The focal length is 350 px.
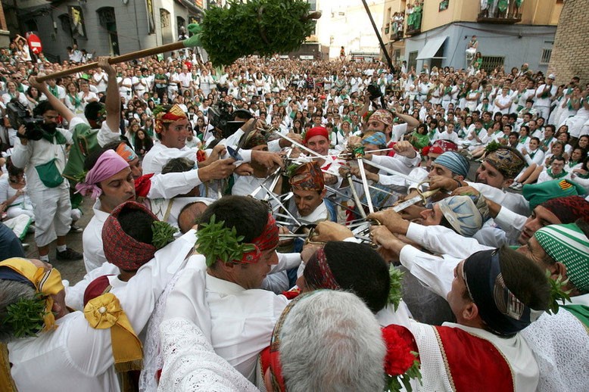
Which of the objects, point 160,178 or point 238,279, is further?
point 160,178

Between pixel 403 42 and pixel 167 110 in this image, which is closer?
pixel 167 110

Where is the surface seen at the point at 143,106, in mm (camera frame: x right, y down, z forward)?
(-5574, -3311, 12875)

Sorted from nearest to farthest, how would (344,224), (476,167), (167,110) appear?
(344,224), (167,110), (476,167)

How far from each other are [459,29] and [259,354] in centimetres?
2734

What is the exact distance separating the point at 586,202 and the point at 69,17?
33.6m

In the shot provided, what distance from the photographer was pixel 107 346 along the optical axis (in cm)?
174

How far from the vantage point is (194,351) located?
51.5 inches

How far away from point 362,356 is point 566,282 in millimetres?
1489

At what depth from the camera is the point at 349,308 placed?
1.18 metres

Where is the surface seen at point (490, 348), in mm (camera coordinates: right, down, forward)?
(922, 716, 1637)

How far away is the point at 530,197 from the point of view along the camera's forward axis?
3.52 metres

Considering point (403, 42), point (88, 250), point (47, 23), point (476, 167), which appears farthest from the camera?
point (403, 42)

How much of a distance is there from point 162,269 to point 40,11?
33959 mm

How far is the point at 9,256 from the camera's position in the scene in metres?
2.83

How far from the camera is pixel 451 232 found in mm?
2457

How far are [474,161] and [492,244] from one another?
9003mm

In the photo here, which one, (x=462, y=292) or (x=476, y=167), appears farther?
(x=476, y=167)

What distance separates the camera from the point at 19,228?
591 cm

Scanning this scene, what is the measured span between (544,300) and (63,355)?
2.25 meters

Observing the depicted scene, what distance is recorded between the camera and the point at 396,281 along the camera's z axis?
5.83 feet

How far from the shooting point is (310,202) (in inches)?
132

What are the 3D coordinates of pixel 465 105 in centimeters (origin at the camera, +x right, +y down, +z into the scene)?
(843, -445, 1714)
